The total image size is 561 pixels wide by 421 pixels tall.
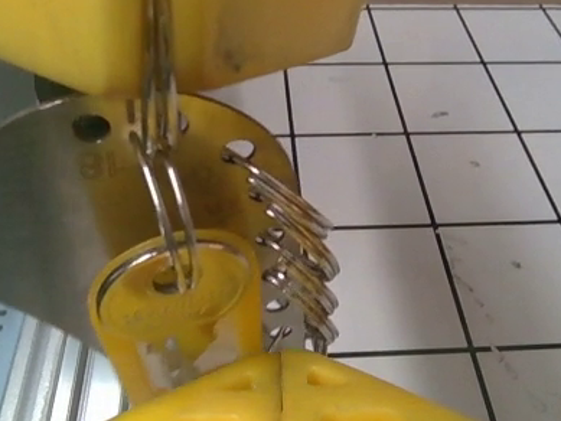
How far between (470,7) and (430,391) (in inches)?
17.78

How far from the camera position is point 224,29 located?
4.4 centimetres

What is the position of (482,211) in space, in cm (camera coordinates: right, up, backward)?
(15.6, 0.0, -44.5)

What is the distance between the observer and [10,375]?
0.347m

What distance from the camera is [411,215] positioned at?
439mm

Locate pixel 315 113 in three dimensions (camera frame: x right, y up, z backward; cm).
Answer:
(3.1, 8.8, -50.9)

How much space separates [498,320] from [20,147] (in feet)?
1.227

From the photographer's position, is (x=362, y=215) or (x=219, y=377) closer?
(x=219, y=377)

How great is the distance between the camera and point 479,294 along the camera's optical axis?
398 mm

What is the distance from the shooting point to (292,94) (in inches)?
20.59

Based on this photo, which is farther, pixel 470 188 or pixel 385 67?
pixel 385 67

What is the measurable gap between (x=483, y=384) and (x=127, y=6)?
1.205 ft

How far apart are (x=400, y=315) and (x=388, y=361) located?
34 millimetres

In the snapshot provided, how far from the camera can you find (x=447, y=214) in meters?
0.442

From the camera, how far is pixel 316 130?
19.44 inches

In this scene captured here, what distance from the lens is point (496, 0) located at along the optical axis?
64.3 cm
